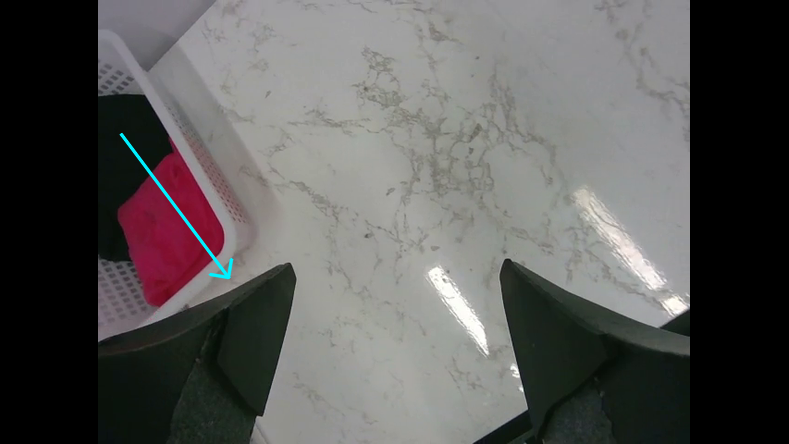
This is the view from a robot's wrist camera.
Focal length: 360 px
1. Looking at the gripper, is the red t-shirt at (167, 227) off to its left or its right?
left
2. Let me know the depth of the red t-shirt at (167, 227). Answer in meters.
about 0.470 meters
